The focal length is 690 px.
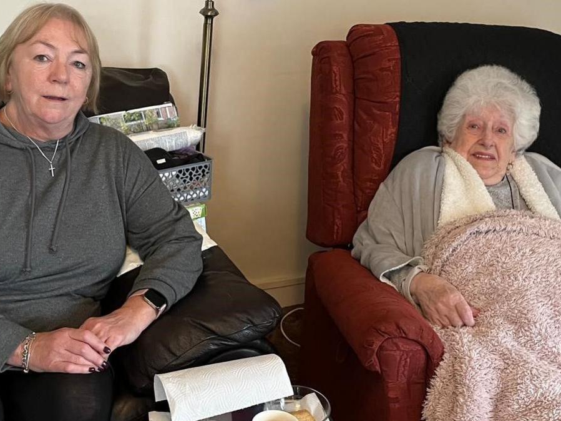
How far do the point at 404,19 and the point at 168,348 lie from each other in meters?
1.64

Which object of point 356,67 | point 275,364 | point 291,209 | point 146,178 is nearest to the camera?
point 275,364

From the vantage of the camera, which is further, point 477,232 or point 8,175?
point 477,232

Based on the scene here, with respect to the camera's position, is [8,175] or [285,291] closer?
[8,175]

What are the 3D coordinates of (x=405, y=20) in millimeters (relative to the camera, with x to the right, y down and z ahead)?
(451, -687, 2529)

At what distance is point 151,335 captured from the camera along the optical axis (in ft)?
4.65

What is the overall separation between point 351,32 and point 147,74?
2.04 feet

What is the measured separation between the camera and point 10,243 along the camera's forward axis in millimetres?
1432

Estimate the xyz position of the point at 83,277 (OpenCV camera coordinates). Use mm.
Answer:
(-440, 149, 1540)

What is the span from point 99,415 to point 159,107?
89cm

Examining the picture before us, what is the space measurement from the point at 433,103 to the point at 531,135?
30 cm

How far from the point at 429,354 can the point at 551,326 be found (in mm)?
316

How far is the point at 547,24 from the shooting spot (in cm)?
274

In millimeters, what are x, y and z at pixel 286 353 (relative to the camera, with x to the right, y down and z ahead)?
(21, 498, 2430)

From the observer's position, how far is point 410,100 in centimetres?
205

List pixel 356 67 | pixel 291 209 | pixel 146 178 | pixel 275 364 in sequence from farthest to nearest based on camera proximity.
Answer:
pixel 291 209, pixel 356 67, pixel 146 178, pixel 275 364

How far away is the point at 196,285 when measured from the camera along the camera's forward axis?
1584 mm

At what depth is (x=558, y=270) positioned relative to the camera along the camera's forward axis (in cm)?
171

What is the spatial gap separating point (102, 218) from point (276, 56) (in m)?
1.06

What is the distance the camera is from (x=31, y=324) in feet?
4.78

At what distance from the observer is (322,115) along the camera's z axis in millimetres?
2037

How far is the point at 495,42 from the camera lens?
2140 millimetres

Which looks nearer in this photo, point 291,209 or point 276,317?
point 276,317
